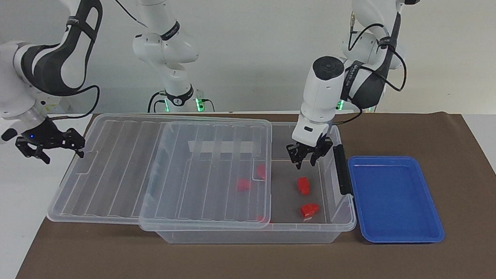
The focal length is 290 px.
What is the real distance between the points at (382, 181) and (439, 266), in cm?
32.0
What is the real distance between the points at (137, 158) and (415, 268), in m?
0.900
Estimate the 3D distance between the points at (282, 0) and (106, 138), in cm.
110.8
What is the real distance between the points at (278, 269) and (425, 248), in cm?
46.6
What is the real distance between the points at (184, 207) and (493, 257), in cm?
94.9
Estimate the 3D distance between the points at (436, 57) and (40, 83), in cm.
195.5
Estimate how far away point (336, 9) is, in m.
1.509
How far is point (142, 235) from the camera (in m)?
0.918
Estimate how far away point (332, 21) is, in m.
1.559
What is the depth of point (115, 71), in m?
1.759
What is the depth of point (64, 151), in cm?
110.6
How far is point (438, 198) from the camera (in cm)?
101.9
